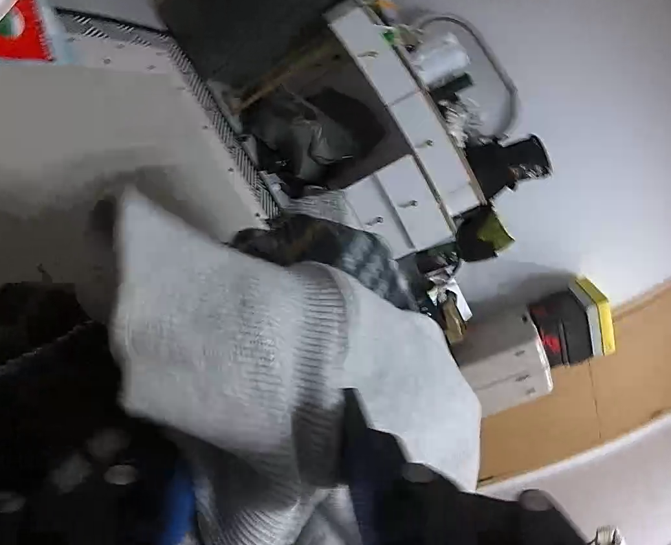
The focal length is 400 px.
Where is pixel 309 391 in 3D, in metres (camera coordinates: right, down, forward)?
(-0.006, 0.031, 0.100)

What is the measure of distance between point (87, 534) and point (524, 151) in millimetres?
1460

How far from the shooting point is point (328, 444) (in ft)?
0.316

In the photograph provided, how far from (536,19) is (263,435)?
1900 millimetres

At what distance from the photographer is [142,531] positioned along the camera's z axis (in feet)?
0.181

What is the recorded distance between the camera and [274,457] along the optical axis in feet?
0.309

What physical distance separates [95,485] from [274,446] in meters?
0.047

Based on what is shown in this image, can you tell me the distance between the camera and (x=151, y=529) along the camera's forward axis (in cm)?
5.7

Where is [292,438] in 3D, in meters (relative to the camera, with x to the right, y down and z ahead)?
(-0.010, 0.043, 0.096)

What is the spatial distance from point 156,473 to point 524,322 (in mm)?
1713

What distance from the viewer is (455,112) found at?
1260mm

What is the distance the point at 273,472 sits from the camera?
0.312ft

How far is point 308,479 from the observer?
96 millimetres

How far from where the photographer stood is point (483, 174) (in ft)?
4.262

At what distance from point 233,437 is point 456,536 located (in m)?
0.058

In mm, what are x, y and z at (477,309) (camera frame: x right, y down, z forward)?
(658, 161, 1745)

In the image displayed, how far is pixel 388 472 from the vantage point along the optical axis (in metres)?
0.077
